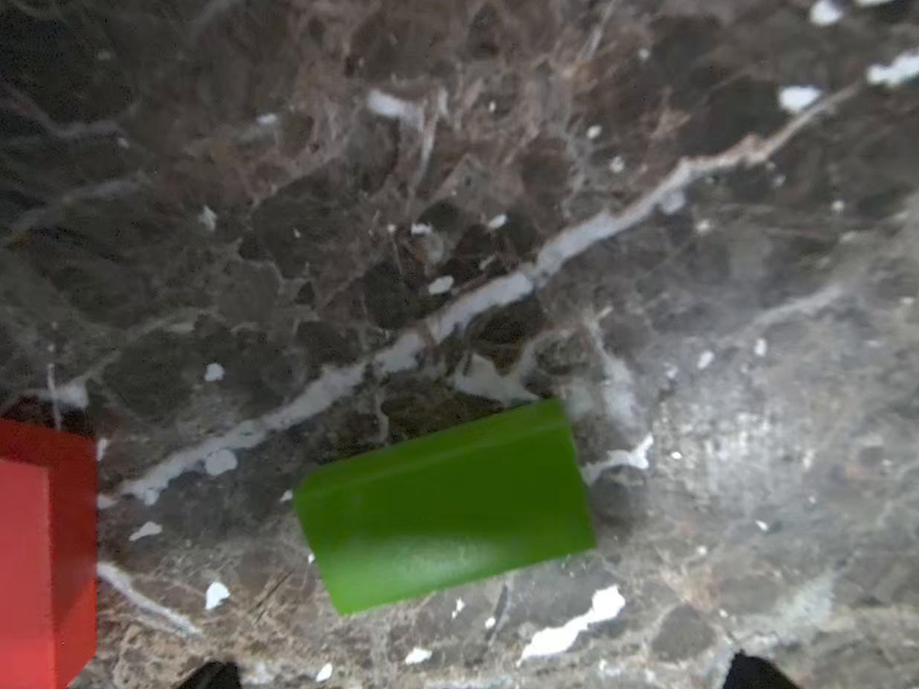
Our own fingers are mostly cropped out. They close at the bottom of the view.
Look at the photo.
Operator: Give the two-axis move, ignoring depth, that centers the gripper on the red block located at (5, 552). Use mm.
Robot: left 105; up 9
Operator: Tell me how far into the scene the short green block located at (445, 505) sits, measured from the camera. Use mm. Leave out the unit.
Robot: 102
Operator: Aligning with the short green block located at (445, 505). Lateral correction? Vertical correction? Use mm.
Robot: left 6; up 23
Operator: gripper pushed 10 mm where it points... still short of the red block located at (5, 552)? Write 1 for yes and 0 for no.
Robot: 1
